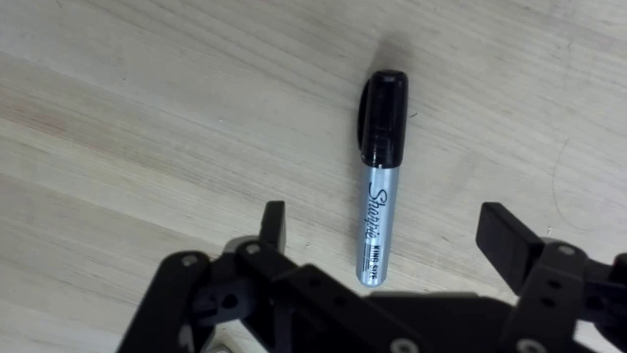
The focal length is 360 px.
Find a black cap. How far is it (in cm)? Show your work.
Pixel: (382, 121)
Endpoints: (378, 167), (385, 70)
Span in the image = √((385 - 378)² + (167 - 70)²) = 97 px
True span ≈ 5.1 cm
Depth = focal length × true span / span in the image = 360 × 5.1 / 97 = 18.9 cm
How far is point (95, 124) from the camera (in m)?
0.224
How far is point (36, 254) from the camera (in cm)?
27.6
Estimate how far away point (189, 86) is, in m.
0.209
